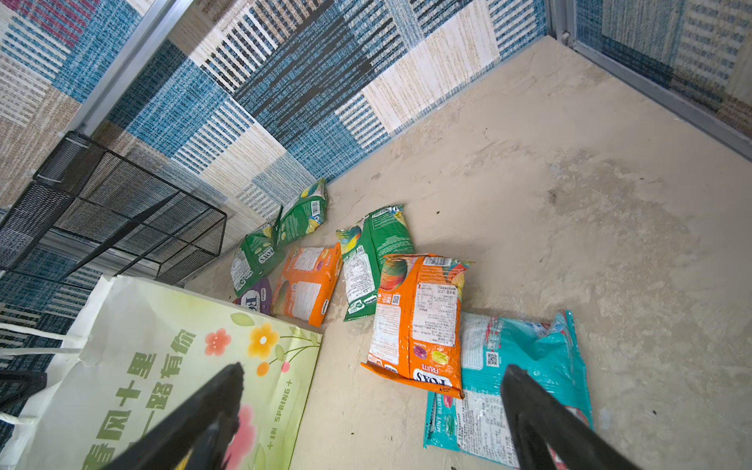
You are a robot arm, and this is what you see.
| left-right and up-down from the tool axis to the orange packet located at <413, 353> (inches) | 2.0 to the right / 6.3 down |
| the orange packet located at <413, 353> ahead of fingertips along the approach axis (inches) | 5.8 |
